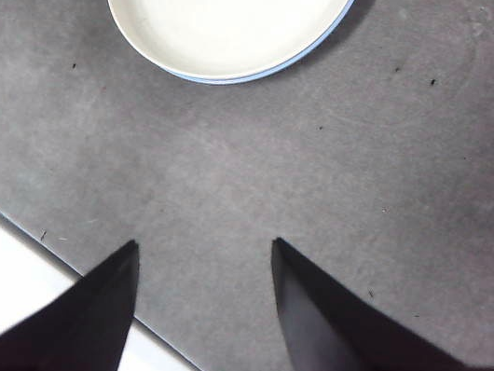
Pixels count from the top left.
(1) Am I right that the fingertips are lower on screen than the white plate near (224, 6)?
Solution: yes
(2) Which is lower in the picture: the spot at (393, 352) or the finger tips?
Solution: the spot at (393, 352)
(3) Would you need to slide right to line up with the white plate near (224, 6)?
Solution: yes
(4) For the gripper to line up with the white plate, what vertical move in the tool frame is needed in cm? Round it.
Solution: up by 6 centimetres
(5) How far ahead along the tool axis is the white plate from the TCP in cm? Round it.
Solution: 26 centimetres
